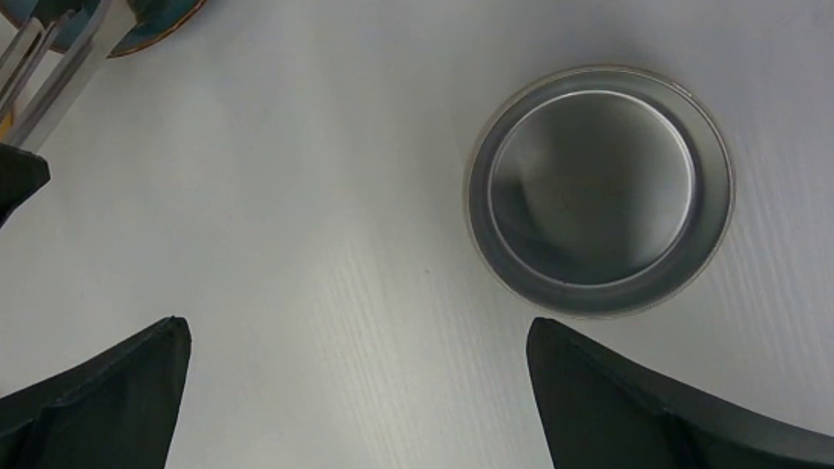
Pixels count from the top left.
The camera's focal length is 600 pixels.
**Is the round metal container at x=600, y=180 narrow enough for a parallel gripper with a 3.5 inches stroke?**
no

**Is it left or right that the round metal container at x=600, y=180 needs to move in order to be horizontally centred in the image?**
left

